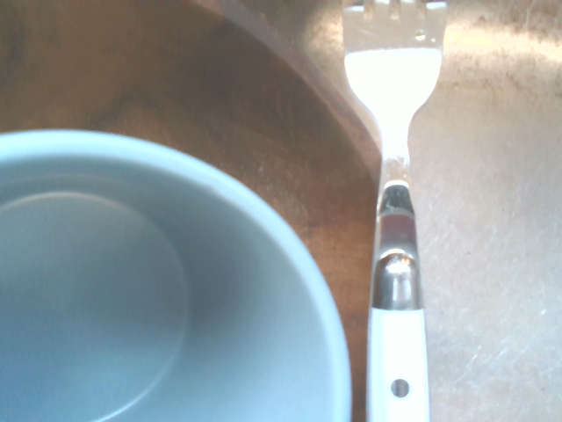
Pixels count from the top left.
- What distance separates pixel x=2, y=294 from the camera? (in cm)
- 13.5 cm.
